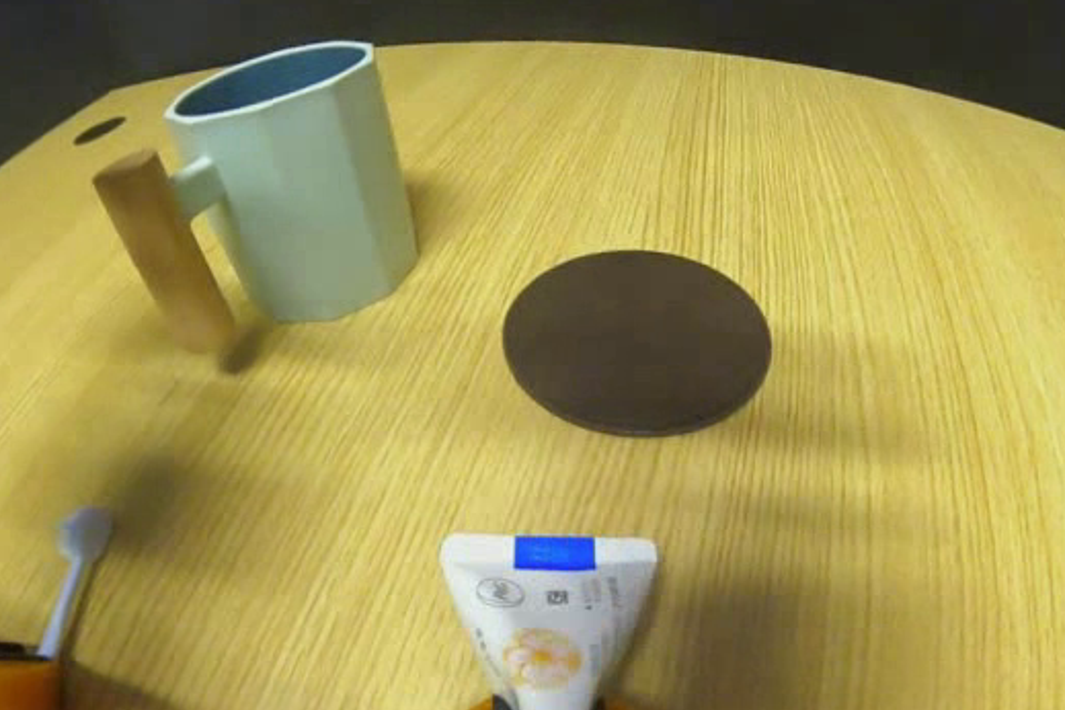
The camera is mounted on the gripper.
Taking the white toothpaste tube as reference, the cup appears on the left side in the photo.
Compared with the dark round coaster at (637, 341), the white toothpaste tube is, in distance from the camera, closer.
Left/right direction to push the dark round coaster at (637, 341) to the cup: left.
